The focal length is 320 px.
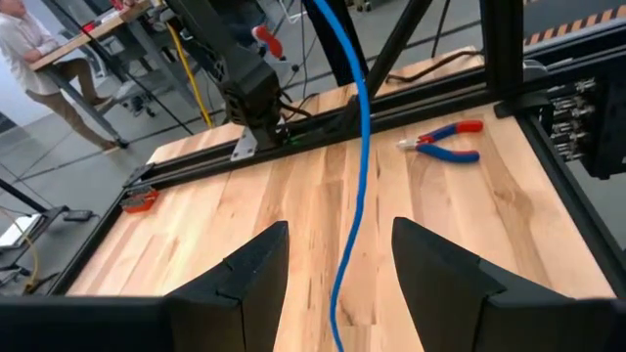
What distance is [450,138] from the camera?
0.415 meters

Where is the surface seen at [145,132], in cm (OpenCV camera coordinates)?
(-163.7, -44.5, 303.2)

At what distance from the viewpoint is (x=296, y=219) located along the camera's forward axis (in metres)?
0.425

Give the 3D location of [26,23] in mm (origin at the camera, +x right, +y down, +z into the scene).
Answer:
(-2184, -1172, 2381)

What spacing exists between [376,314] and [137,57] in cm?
330.7

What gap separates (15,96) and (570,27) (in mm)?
6062

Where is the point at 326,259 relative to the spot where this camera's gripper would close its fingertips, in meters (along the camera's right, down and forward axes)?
(0.002, 0.073, 0.251)

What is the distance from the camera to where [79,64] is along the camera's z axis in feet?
8.735

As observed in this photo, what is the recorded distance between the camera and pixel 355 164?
45.4 centimetres

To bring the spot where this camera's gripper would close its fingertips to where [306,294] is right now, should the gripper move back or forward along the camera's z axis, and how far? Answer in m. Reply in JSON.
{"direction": "forward", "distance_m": 0.229}

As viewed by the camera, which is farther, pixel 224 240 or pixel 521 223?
pixel 224 240

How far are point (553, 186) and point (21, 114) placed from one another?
20.135 ft

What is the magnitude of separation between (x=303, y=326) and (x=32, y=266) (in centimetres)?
268.5

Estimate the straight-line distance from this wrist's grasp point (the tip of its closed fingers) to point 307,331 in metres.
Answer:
0.239

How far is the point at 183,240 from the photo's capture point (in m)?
0.492

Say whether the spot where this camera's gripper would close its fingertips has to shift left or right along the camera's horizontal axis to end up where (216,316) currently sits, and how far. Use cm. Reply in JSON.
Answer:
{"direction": "left", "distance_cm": 2.4}

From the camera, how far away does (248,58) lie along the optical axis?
1.534 ft

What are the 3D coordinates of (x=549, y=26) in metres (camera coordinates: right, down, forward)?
(1.225, -0.796, 1.643)

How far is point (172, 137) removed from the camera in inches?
104.94

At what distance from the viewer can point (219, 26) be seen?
448 millimetres

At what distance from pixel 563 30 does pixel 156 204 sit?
1987 millimetres

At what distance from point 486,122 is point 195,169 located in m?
0.494

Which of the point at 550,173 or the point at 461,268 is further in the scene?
the point at 550,173

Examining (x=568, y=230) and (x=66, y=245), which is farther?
(x=66, y=245)

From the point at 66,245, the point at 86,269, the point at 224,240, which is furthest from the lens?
the point at 66,245

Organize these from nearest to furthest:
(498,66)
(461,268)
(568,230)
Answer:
(461,268) → (568,230) → (498,66)

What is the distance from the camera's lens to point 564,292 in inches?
9.74
